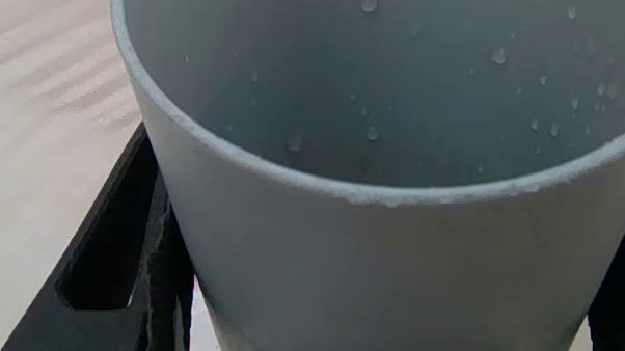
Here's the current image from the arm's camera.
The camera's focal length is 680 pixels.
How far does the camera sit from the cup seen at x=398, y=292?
Looking through the camera, the cup seen at x=398, y=292 is about 76 mm away.

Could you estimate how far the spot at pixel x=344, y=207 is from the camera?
Looking through the camera, the spot at pixel x=344, y=207 is about 67 mm away.

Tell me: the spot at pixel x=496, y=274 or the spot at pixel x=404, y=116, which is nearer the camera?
The spot at pixel x=496, y=274 and the spot at pixel x=404, y=116 differ in depth, and the closer of them is the spot at pixel x=496, y=274.

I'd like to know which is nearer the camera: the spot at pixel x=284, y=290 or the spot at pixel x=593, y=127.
Comparing the spot at pixel x=284, y=290 and the spot at pixel x=593, y=127, the smaller distance from the camera belongs to the spot at pixel x=284, y=290.

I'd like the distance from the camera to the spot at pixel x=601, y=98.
Relative to the camera, the spot at pixel x=601, y=98 sits at a depth of 110 mm.

